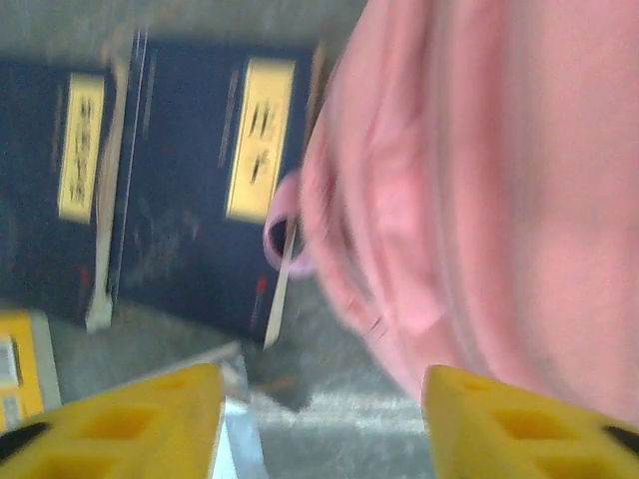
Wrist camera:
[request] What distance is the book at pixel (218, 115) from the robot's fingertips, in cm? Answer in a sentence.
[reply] The book at pixel (218, 115) lies roughly 20.3 cm from the fingertips.
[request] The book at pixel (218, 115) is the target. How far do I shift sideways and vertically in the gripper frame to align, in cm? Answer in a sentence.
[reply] Aligning the claw with the book at pixel (218, 115) in the tool frame takes 6.8 cm left and 3.3 cm up.
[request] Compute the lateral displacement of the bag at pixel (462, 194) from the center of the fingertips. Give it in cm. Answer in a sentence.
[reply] The horizontal offset in the image from the tool tip to the bag at pixel (462, 194) is 5.5 cm right.
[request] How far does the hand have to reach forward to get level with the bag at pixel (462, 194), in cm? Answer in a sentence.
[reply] The forward offset of the bag at pixel (462, 194) from the gripper's fingertips along the tool axis is 8.0 cm.
